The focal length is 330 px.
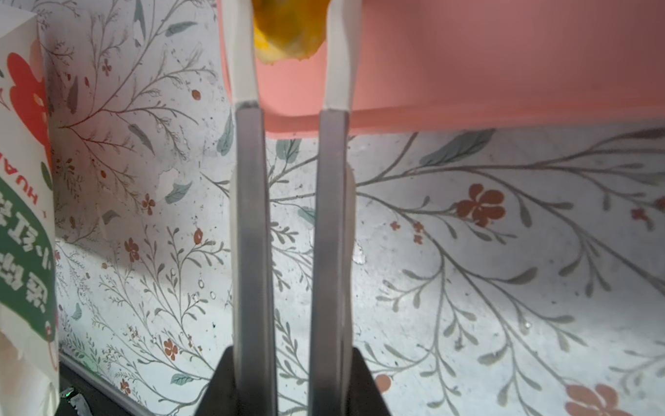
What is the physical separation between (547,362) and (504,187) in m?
0.061

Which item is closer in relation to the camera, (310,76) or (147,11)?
(310,76)

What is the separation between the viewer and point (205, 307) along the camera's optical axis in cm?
21.8

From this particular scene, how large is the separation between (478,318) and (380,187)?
0.202 ft

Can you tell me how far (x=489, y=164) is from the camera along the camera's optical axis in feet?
0.420

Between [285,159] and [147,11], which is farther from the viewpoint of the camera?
[147,11]

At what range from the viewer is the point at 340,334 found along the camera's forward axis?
80 mm

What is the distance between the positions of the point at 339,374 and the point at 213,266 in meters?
0.150

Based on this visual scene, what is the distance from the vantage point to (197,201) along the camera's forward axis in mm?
203

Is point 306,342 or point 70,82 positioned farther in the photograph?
point 70,82

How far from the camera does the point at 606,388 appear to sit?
12.8 cm

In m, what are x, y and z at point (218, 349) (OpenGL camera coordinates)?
(-0.077, -0.088, -0.219)

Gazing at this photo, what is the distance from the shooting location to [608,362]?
0.412 ft

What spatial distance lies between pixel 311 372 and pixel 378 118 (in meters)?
0.093

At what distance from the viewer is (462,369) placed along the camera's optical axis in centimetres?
14.8

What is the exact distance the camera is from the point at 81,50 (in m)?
0.235

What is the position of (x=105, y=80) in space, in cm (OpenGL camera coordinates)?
(-17.6, 9.2, -22.7)

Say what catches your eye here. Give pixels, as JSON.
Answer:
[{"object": "yellow loaf", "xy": [287, 10]}]
